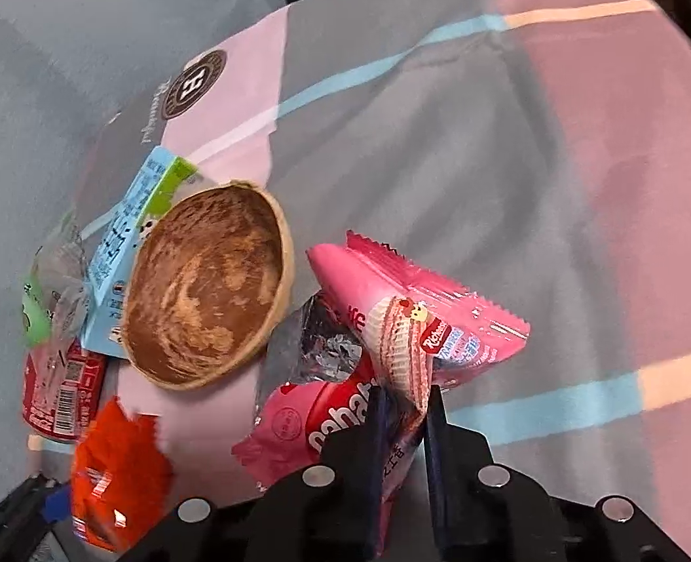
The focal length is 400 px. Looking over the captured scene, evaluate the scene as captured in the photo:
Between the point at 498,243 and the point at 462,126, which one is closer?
the point at 498,243

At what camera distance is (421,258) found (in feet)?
0.539

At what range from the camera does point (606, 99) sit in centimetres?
14.7

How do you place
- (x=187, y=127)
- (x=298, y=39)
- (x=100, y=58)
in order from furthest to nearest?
(x=100, y=58) → (x=187, y=127) → (x=298, y=39)

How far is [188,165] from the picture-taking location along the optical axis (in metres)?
0.207

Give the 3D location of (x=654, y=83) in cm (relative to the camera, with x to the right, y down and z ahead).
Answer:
(14.8, -10.2, 13.8)

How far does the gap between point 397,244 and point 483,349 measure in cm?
7.3

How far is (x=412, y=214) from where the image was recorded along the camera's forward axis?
0.570 feet

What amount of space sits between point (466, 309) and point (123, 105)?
57.7 cm

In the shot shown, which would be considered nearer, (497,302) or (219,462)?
(497,302)

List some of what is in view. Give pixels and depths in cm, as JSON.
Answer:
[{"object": "pink wafer wrapper", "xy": [410, 322], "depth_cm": 11.2}]

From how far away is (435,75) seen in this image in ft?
0.641

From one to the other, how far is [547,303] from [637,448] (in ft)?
0.209

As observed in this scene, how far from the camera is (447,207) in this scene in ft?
0.548

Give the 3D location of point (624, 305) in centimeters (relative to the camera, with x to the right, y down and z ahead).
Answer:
(10.0, 0.8, 12.0)

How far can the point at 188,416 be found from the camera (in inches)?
7.82

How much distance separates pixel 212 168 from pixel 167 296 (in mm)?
98

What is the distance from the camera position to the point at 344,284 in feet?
0.400
